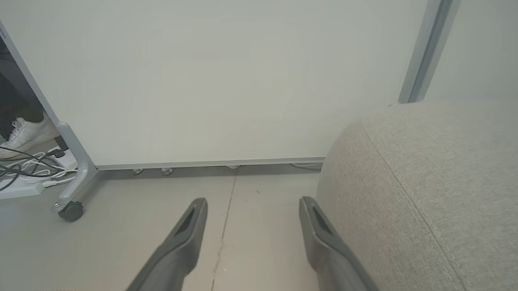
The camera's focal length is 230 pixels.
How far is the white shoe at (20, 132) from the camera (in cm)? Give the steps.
Physical size ≈ 13.9 cm
Endpoints: (15, 120), (29, 149)
Size in the image = √((29 - 15)² + (149 - 120)²) = 32 px
Depth = focal length × physical size / size in the image = 230 × 13.9 / 32 = 99.9 cm
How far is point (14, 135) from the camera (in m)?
0.971
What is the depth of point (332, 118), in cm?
60.0
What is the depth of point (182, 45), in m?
0.501
